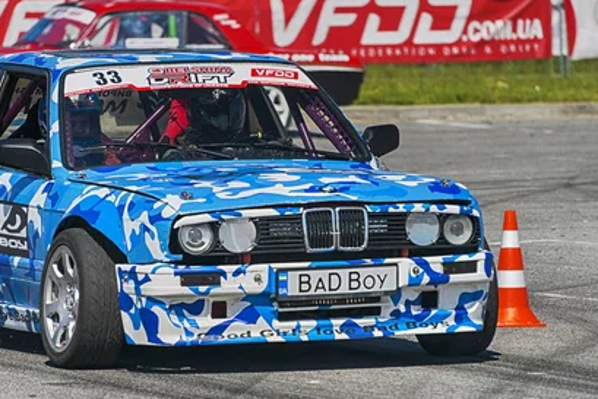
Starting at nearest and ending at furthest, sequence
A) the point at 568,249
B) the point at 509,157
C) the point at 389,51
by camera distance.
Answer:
1. the point at 568,249
2. the point at 509,157
3. the point at 389,51

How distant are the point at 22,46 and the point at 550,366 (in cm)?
2116

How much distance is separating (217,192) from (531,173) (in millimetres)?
17277

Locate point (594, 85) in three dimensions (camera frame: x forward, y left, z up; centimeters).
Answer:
(4741, -419, 162)

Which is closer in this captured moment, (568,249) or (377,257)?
(377,257)

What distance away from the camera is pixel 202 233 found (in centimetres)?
1435

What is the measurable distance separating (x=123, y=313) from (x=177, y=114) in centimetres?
223

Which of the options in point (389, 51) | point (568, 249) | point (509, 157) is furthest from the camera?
point (389, 51)

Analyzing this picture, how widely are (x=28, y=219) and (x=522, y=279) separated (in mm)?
3065

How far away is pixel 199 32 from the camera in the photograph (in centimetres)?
3730

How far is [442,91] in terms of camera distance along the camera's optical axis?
153 ft

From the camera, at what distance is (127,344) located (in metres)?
15.4

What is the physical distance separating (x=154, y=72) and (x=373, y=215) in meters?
2.32

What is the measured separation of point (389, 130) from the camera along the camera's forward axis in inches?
670

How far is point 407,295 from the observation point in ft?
48.7

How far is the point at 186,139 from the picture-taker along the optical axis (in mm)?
16420

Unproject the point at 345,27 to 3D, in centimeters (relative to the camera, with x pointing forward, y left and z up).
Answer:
(4709, -66, 244)

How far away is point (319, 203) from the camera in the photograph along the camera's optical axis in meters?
14.5

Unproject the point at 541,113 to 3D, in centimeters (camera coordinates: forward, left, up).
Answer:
(4464, -325, 115)

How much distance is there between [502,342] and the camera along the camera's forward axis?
1655cm

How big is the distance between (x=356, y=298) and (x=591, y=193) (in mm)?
14162

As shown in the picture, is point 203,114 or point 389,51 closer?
point 203,114
